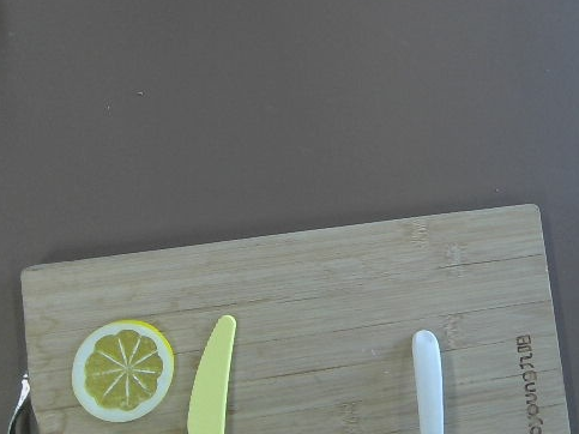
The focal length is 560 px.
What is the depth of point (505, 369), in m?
0.362
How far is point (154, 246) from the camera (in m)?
0.360
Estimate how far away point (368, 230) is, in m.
0.361
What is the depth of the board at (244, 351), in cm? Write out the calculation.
Physical size ≈ 32.6 cm
Opposite edges: (30, 375), (553, 318)
Size in the image = √((553 − 30)² + (375 − 318)²) = 526 px
Depth = focal length × physical size / size in the image = 560 × 32.6 / 526 = 34.7 cm
